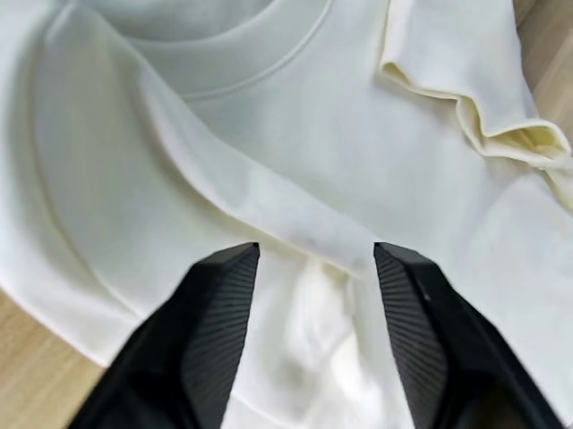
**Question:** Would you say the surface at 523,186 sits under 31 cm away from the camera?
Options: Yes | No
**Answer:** Yes

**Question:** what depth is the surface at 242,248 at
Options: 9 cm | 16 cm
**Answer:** 9 cm

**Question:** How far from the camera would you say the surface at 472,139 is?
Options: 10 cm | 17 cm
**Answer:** 17 cm

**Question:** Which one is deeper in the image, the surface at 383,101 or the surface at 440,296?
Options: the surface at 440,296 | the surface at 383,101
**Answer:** the surface at 383,101

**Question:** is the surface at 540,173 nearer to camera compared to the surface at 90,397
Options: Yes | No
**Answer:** No

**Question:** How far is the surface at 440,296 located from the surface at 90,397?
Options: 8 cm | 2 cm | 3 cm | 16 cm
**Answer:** 8 cm

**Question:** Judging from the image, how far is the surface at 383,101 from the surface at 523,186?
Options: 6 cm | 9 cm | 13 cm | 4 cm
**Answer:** 13 cm

